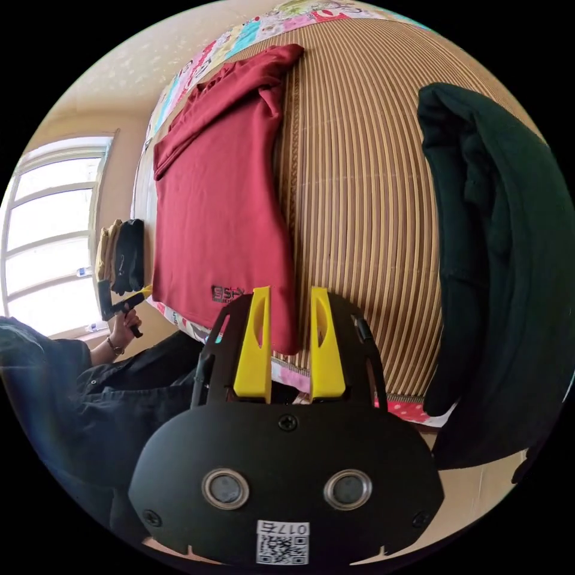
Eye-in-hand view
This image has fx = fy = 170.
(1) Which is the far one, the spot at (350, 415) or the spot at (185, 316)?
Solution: The spot at (185, 316).
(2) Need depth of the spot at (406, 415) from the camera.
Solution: 118mm.
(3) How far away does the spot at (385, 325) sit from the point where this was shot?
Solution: 124mm.
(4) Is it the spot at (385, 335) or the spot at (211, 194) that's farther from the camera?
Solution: The spot at (211, 194).
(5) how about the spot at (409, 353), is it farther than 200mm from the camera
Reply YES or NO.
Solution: NO.
